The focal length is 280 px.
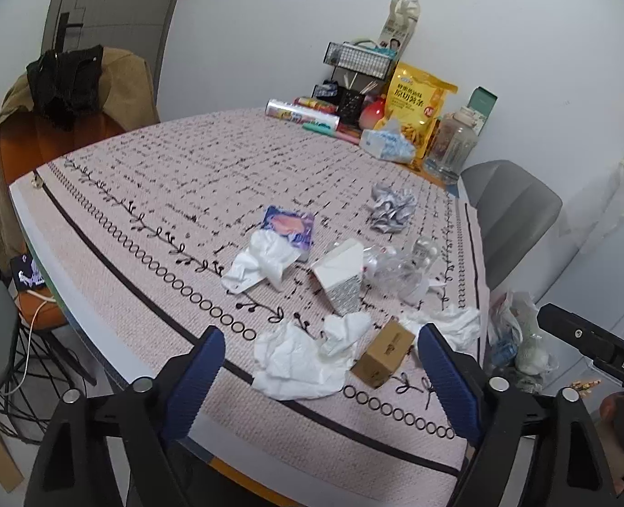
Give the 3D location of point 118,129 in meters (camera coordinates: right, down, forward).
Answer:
(-0.500, -0.318, 0.539)

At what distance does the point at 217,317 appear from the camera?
0.209 meters

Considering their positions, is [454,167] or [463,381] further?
[454,167]

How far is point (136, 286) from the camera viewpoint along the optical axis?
203 millimetres

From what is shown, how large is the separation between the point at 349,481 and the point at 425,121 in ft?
2.939

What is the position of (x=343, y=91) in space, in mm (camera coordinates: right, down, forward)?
(118, -619, 936)

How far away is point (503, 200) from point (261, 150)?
0.894 m

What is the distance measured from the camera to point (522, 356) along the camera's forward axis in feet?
2.671

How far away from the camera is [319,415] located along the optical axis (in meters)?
0.170

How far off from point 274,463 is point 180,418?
10.7 centimetres

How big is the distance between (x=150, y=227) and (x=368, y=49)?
1027 mm

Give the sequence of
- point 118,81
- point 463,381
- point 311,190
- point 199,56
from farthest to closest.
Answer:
1. point 199,56
2. point 118,81
3. point 311,190
4. point 463,381

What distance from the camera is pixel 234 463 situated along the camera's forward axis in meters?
0.129

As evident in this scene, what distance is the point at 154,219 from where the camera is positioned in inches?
10.63

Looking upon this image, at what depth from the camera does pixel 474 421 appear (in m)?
0.058

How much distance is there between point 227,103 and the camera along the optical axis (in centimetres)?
134.4

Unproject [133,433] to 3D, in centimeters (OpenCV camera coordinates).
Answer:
(-4.5, 4.5, 4.8)

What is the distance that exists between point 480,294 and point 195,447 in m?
0.389

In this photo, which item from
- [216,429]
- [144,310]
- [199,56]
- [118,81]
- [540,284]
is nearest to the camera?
[216,429]

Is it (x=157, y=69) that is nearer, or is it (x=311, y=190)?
(x=311, y=190)

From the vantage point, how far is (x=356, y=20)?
2.903 feet

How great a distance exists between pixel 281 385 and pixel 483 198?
1.080m

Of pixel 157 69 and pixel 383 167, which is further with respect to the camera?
pixel 157 69
